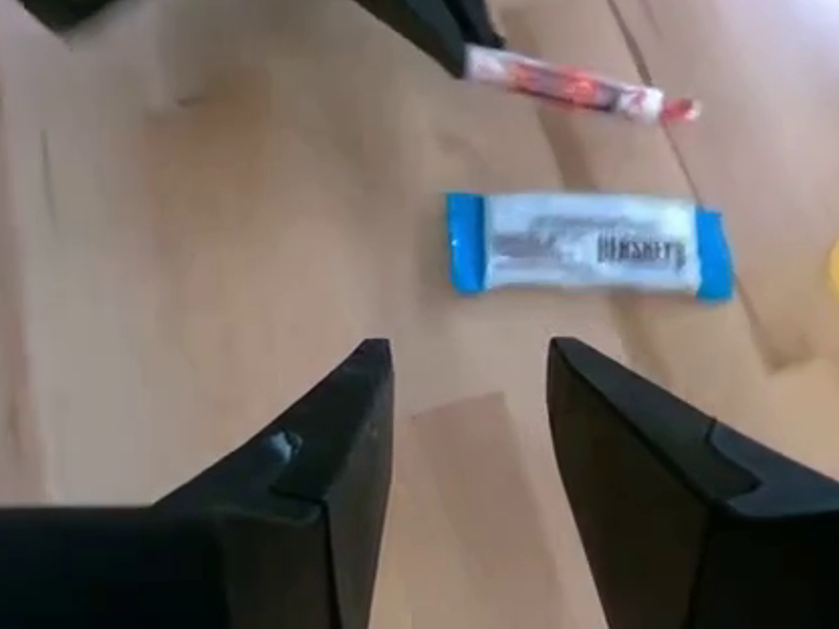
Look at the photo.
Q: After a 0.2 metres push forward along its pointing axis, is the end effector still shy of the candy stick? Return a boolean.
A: false
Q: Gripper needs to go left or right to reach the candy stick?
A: right
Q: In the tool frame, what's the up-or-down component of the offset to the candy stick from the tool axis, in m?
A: up 0.041 metres
